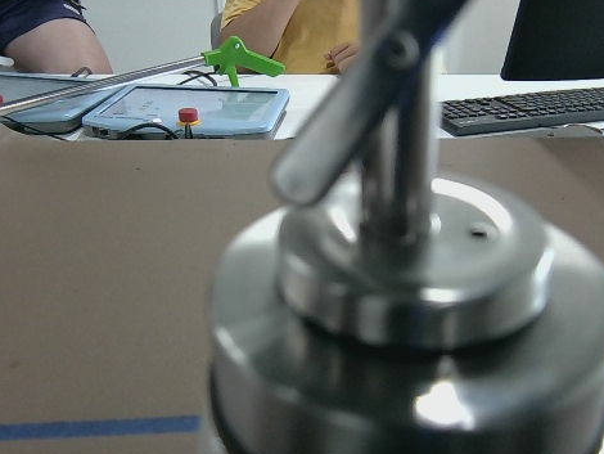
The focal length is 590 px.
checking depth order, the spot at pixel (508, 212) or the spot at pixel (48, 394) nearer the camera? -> the spot at pixel (508, 212)
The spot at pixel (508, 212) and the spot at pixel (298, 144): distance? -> approximately 5.4cm
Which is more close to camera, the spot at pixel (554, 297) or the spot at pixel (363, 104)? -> the spot at pixel (363, 104)
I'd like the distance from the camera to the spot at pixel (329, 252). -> approximately 12.7cm
